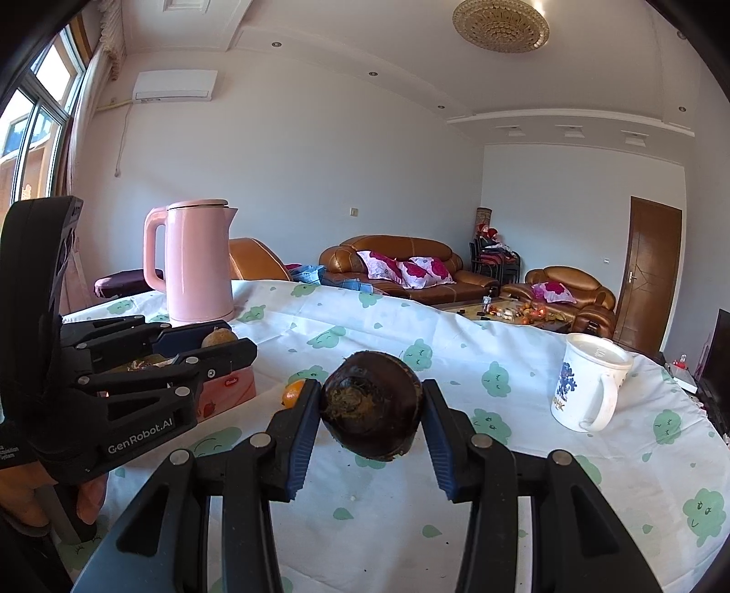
(1) Against the white mug, is the pink kettle farther from or nearer to the camera? Reply farther or closer.
Solution: farther
(2) In the image, should the pink kettle move up or down to reach the dark brown fruit at pixel (371, 404)?
Solution: down
(3) Would a person carrying the dark brown fruit at pixel (371, 404) over to the white mug have to move it toward the right or the left side of the photo?
Solution: right
(4) To place the pink kettle at the white mug, which direction across the image would it travel, left or right?
Solution: right
(5) If a person carried the dark brown fruit at pixel (371, 404) to the pink kettle, would they be moving it farther from the camera or closer to the camera?
Solution: farther
(6) Is the dark brown fruit at pixel (371, 404) narrower than 0.052 metres or not?
Solution: yep
